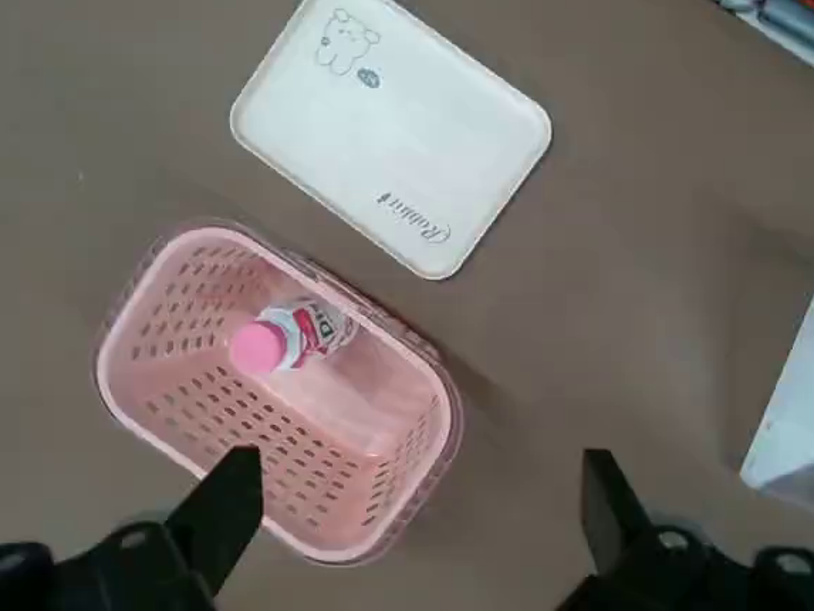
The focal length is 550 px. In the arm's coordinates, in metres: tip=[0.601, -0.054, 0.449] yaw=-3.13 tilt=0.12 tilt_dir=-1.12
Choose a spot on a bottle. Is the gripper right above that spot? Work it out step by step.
Bottle: at (301, 330)
Spot straight below the gripper: (474, 316)
Gap right in the image: about -0.137 m
Gap up in the image: about 0.003 m
Image right, in the arm's axes = (cos(yaw), sin(yaw)) = (cos(-3.13), sin(-3.13)) = (-1.000, -0.012)
Image up, in the arm's axes = (-sin(yaw), cos(yaw)) = (0.012, -1.000)
Move = gap right * image right + gap up * image up = -0.137 * (-1.000, -0.012) + 0.003 * (0.012, -1.000) = (0.137, -0.001) m
New position = tip + move = (0.601, -0.054) + (0.137, -0.001) = (0.738, -0.055) m
Distance to move = sqrt(0.137^2 + (-0.001)^2) = 0.137 m
Lined up (within 0.02 m)? 0.137 >= 0.02, so no
